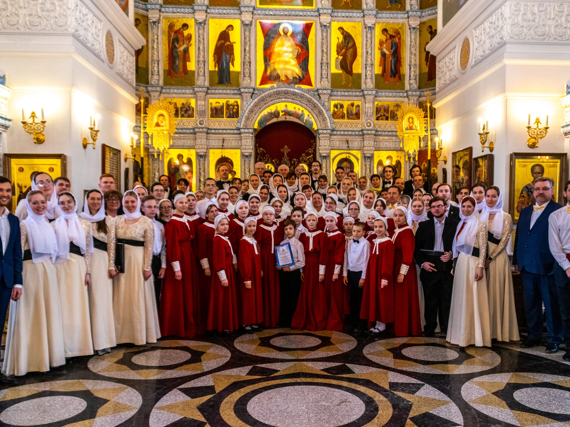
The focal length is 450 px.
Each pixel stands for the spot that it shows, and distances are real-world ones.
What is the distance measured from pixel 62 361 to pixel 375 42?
13960 millimetres

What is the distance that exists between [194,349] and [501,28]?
8710mm

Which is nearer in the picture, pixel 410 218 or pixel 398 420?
pixel 398 420

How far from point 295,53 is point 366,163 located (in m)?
4.46

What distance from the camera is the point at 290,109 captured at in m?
15.4

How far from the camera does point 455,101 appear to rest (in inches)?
484

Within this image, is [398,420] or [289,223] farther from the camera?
[289,223]

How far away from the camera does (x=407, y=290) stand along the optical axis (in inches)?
235

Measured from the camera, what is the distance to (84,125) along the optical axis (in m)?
9.93

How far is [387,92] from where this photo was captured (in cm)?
1542

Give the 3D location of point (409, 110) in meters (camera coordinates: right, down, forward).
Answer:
(3.56, -2.95, 12.92)

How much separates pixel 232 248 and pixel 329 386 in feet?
8.54

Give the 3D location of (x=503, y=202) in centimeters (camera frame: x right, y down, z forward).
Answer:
(451, -24, 919)

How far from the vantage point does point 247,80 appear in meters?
15.3

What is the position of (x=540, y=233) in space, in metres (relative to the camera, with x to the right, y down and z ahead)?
(3.05, 0.24, 5.30)

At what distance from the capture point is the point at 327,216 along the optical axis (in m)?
6.36

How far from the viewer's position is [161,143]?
1312 cm

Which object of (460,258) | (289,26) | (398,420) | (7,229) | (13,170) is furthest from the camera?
(289,26)

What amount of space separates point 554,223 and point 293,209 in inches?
132

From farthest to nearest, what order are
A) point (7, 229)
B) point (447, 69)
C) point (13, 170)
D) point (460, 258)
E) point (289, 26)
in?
point (289, 26) > point (447, 69) > point (13, 170) > point (460, 258) > point (7, 229)

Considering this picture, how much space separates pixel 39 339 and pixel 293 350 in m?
2.72

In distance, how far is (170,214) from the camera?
638 centimetres

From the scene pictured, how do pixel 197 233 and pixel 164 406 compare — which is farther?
pixel 197 233
